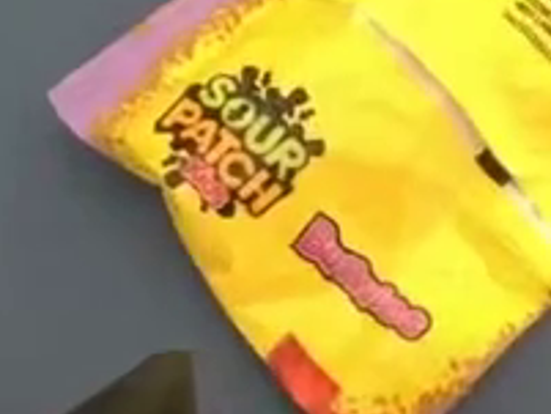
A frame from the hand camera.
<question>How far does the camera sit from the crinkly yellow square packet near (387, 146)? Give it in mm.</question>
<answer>136 millimeters.</answer>
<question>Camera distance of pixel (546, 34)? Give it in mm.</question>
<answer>143 millimeters.</answer>
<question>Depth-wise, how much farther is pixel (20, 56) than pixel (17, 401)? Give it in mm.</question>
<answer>23 millimeters.</answer>
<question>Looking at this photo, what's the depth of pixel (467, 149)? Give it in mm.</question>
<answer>137 millimeters.</answer>
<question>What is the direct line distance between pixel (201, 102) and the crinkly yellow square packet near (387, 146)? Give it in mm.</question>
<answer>29 millimeters.</answer>
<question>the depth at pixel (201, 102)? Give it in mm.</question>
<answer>136 millimeters.</answer>
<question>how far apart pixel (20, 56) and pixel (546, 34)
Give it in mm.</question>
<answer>89 millimeters.</answer>
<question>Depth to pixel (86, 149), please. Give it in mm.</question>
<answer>148 millimeters.</answer>
